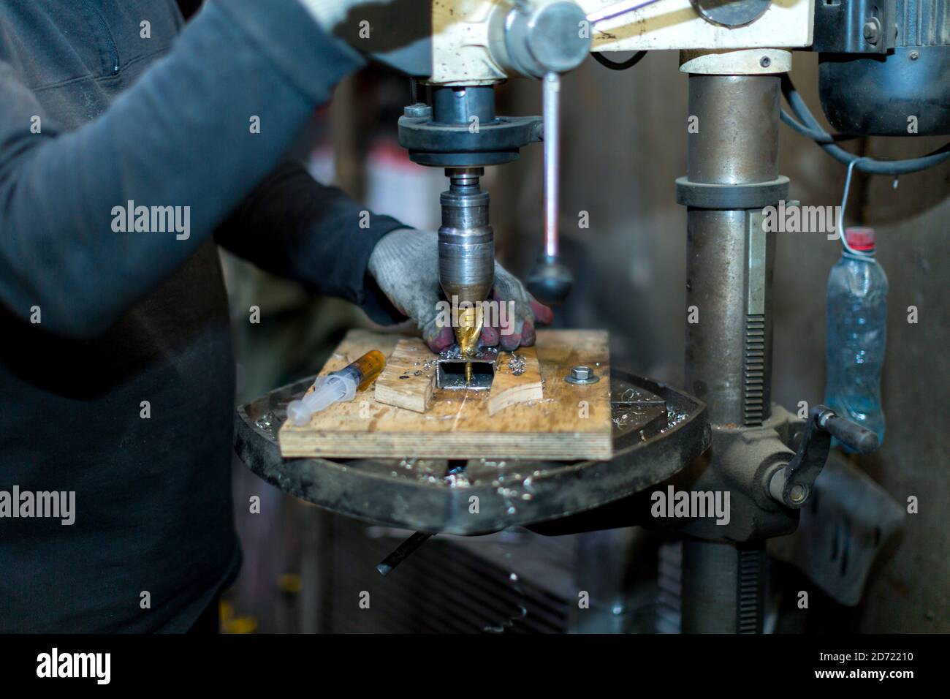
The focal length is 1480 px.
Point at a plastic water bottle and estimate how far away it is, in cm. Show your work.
Location: (857, 334)
Opposite edges: (849, 450), (857, 227)
Size in pixels = √((857 - 849)² + (450 - 227)²) = 223 px
Physical size ≈ 23.3 cm
Depth = focal length · physical size / size in pixels = 1480 · 23.3 / 223 = 154.6 cm
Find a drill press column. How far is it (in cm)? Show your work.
Location: (731, 322)
Opposite edges: (723, 631), (734, 75)
Size in pixels = √((734 - 723)² + (631 - 75)²) = 556 px
Physical size ≈ 49.7 cm
Depth = focal length · physical size / size in pixels = 1480 · 49.7 / 556 = 132.3 cm
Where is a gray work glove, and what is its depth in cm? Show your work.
Location: (424, 291)
Opposite edges: (370, 257), (534, 333)
Size in pixels = √((534 - 370)² + (333 - 257)²) = 181 px
Physical size ≈ 17.7 cm
Depth = focal length · physical size / size in pixels = 1480 · 17.7 / 181 = 144.7 cm
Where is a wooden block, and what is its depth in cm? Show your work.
Location: (468, 413)
Opposite edges: (282, 430), (607, 398)
Size in pixels = √((607 - 282)² + (430 - 398)²) = 327 px
Physical size ≈ 26.6 cm
Depth = focal length · physical size / size in pixels = 1480 · 26.6 / 327 = 120.4 cm
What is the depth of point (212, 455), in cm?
148.9
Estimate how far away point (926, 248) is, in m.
1.534
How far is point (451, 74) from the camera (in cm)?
118.5
